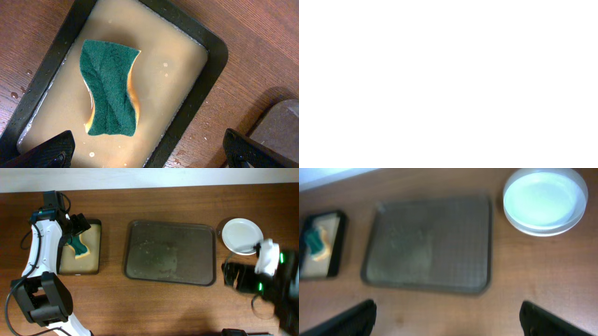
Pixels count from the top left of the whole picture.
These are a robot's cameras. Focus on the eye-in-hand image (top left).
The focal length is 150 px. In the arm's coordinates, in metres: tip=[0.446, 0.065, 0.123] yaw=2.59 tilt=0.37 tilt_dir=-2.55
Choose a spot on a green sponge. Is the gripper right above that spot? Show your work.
Green sponge: at (109, 88)
Where the gripper would land: (136, 100)
Gap right in the picture ≈ -0.032 m
Gap up in the picture ≈ 0.016 m
Picture right, in the arm's axes = (cos(yaw), sin(yaw)) = (cos(2.59), sin(2.59)) = (-0.852, 0.524)
Picture up, in the arm's axes = (-sin(yaw), cos(yaw)) = (-0.524, -0.852)
Move = gap right × picture right + gap up × picture up = -0.032 × (-0.852, 0.524) + 0.016 × (-0.524, -0.852) = (0.019, -0.030) m
Goal = tip + move = (0.446, 0.065) + (0.019, -0.030) = (0.465, 0.035) m
Length of the move = √(0.019² + (-0.030)²) = 0.036 m
Lined up (within 0.02 m)? 0.036 ≥ 0.02, so no
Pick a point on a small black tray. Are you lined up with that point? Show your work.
Small black tray: at (206, 79)
Where the gripper would land: (136, 100)
Gap right in the picture ≈ 0.098 m
Gap up in the picture ≈ 0.026 m
Picture right, in the arm's axes = (cos(yaw), sin(yaw)) = (cos(2.59), sin(2.59)) = (-0.852, 0.524)
Picture up, in the arm's axes = (-sin(yaw), cos(yaw)) = (-0.524, -0.852)
Move = gap right × picture right + gap up × picture up = 0.098 × (-0.852, 0.524) + 0.026 × (-0.524, -0.852) = (-0.097, 0.029) m
Goal = tip + move = (0.446, 0.065) + (-0.097, 0.029) = (0.349, 0.094) m
Length of the move = √((-0.097)² + 0.029²) = 0.101 m
Lined up (within 0.02 m)? 0.101 ≥ 0.02, so no
